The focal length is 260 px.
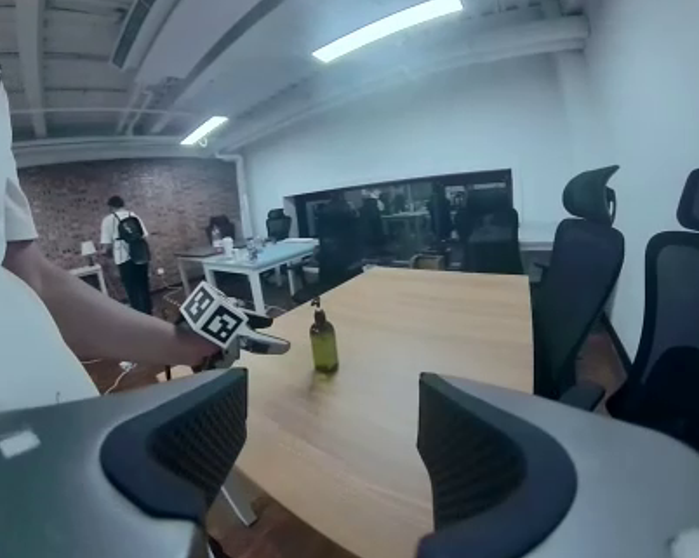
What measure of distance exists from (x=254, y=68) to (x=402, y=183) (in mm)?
2097

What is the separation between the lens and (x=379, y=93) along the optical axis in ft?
8.80

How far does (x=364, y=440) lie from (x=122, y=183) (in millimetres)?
4602

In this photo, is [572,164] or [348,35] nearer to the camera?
[348,35]

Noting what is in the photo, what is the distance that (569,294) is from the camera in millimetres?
675

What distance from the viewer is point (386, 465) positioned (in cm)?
34.8

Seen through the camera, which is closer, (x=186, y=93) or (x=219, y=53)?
(x=219, y=53)

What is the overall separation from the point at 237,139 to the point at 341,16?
275.0 centimetres

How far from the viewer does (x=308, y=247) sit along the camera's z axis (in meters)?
2.24

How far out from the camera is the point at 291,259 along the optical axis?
2.04 metres

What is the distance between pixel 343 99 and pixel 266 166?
208.9 centimetres

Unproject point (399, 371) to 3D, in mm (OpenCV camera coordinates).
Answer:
(108, 202, 561)

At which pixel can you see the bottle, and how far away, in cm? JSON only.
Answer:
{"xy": [324, 339], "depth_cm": 55.0}

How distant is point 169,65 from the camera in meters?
1.50

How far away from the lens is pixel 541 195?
2151mm

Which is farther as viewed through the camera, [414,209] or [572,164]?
[414,209]

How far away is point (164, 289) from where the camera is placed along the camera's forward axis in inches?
146.60

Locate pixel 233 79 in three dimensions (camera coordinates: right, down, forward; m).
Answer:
(-1.257, -2.174, 2.249)
